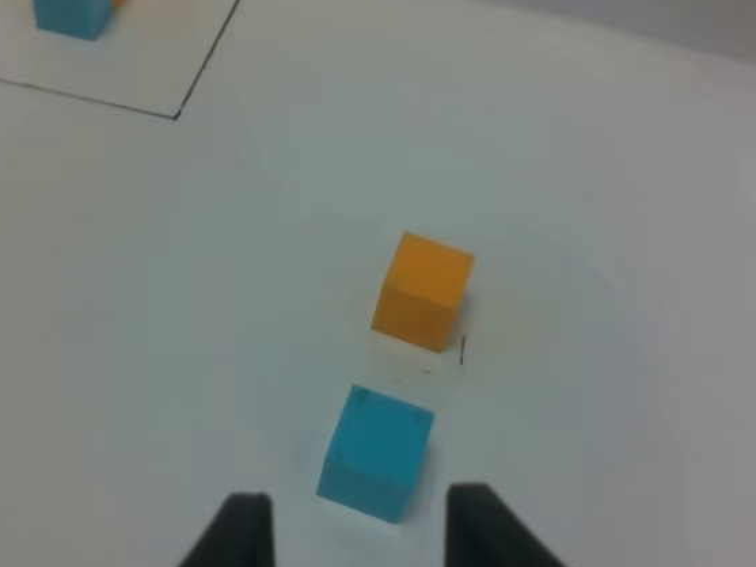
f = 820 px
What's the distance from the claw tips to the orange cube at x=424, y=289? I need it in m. About 0.306 m.
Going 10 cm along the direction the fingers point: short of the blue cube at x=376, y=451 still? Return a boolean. True
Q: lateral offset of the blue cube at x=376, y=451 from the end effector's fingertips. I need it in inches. Roughly 1.0 in right.
